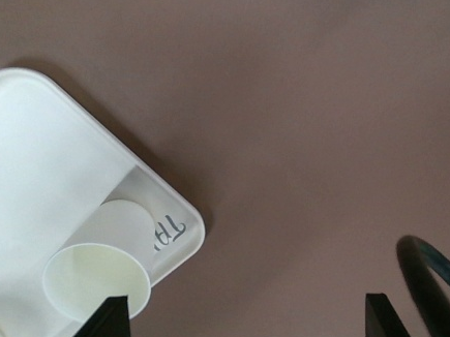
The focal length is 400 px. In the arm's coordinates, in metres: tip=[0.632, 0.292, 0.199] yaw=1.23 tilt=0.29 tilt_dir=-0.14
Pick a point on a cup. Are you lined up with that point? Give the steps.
Cup: at (103, 261)
Going straight down, the gripper lands at: (244, 134)
Offset right in the image: about -0.113 m
Offset up in the image: about -0.077 m
Image right, in the arm's axes = (cos(yaw), sin(yaw)) = (cos(1.23), sin(1.23)) = (0.334, 0.942)
Image up, in the arm's axes = (-sin(yaw), cos(yaw)) = (-0.942, 0.334)
Move = offset right * image right + offset up * image up = -0.113 * (0.334, 0.942) + (-0.077) * (-0.942, 0.334) = (0.035, -0.132) m
New position = tip + move = (0.632, 0.292) + (0.035, -0.132) = (0.667, 0.160) m
Length of the move = sqrt(0.035^2 + (-0.132)^2) = 0.137 m
Lined up (within 0.02 m)? 0.137 >= 0.02, so no
